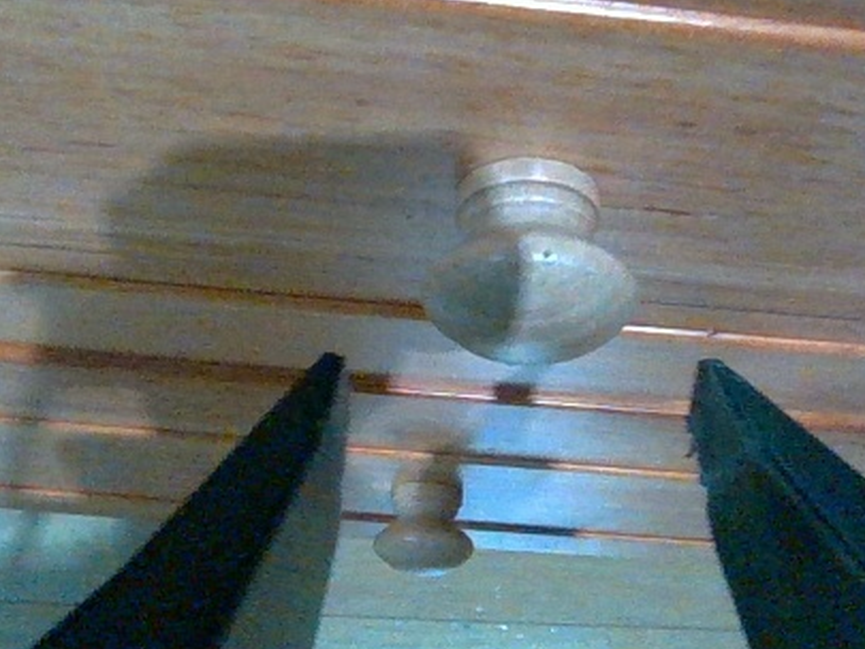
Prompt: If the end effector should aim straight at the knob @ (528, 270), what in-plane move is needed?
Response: Right 0 mm and up 19 mm

